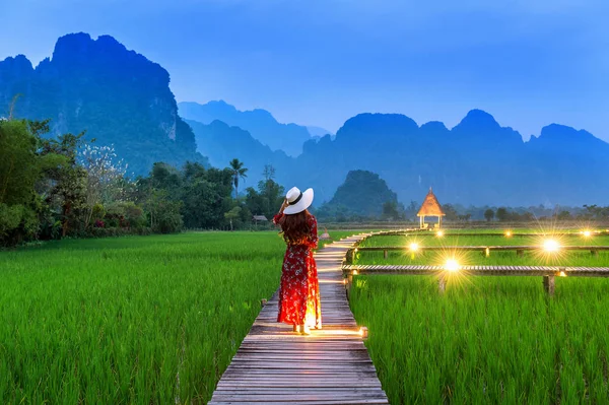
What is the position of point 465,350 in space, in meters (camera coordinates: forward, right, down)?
(4.73, 1.57, 1.45)

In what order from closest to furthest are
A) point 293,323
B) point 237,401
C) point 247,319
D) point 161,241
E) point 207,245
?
1. point 237,401
2. point 293,323
3. point 247,319
4. point 207,245
5. point 161,241

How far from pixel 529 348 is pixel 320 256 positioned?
32.3 feet

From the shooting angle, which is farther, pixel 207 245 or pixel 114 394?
pixel 207 245

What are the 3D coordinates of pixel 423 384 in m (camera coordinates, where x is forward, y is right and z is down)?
(3.95, 0.97, 1.48)

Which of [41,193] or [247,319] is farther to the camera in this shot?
[41,193]

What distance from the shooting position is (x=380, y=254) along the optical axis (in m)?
17.4

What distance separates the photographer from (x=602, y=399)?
3.53 metres

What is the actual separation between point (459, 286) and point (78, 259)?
1143 cm

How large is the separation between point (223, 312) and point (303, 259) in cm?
198

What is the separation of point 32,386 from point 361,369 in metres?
2.58

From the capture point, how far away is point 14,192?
19.1 meters

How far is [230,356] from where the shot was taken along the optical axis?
186 inches

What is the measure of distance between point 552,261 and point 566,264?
1.42 metres

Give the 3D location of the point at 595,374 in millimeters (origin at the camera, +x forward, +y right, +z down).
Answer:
(4184, 2513, 1482)

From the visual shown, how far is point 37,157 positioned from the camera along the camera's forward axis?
21125 mm

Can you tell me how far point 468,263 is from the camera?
1320 cm

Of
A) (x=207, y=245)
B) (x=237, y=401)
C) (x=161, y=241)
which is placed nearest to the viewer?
(x=237, y=401)

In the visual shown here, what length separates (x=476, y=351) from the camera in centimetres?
463

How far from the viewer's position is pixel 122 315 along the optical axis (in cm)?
652

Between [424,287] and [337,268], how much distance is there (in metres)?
2.39

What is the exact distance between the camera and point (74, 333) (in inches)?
207
